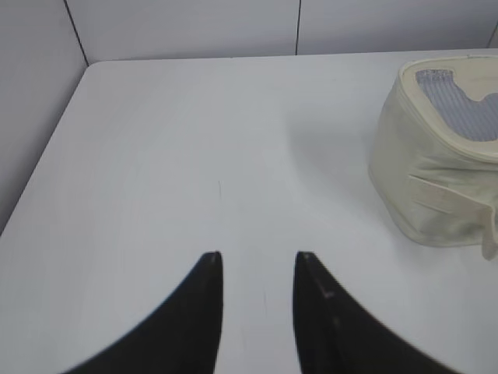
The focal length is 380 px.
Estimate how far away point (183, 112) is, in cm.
58.6
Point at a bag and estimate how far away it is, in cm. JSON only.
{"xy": [432, 187], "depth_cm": 35.6}
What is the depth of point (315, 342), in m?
0.09
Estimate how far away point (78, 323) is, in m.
0.36
